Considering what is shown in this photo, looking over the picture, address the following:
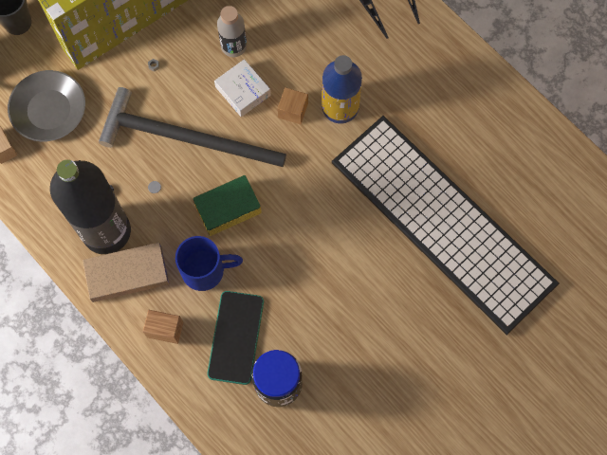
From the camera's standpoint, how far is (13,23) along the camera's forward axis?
1.91 metres

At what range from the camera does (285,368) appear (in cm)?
166.2

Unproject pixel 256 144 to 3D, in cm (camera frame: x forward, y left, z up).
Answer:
(189.5, 8.5, 15.1)

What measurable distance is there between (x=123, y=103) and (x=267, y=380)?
1.941ft

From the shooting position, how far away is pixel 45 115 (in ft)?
6.27

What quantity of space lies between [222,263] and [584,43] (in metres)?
1.28

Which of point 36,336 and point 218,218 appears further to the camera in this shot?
point 36,336

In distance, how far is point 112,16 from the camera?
186.4 centimetres

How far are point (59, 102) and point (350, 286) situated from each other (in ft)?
2.08

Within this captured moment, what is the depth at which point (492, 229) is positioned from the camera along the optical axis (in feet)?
5.99

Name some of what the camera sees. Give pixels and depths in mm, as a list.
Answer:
- box [125,272]: 1798 mm
- hammer [178,133]: 1876 mm

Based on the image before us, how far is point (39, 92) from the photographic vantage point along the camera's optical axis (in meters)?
1.93

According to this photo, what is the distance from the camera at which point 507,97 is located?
1.92 m

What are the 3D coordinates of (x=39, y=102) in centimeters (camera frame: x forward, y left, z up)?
(191.9, 48.6, 22.9)

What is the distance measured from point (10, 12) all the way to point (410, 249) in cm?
87.7

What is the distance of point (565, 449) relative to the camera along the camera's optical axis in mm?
1728

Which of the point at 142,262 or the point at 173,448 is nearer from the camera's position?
the point at 142,262
